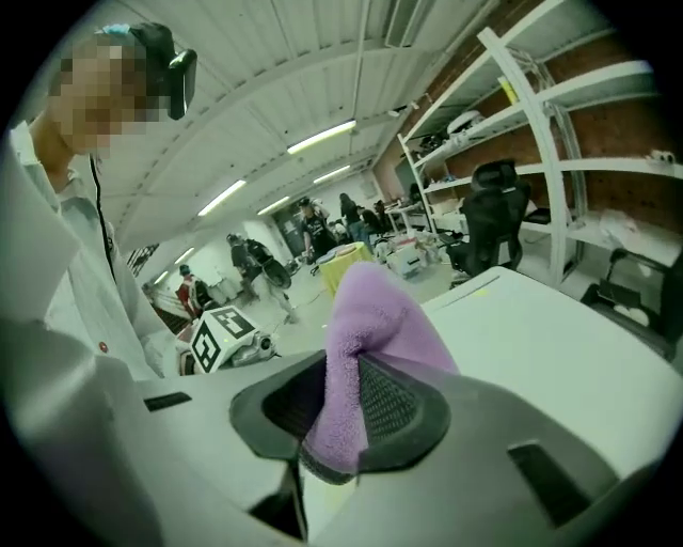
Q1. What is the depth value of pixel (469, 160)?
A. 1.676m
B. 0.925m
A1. A

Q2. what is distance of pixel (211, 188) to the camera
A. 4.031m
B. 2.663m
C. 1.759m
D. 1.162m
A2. B

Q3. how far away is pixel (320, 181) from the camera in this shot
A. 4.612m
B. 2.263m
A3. A

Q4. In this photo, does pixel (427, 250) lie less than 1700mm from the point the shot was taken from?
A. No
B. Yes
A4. A

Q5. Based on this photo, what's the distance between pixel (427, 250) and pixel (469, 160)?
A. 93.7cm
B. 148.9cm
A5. B

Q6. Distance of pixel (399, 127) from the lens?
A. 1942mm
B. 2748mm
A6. B

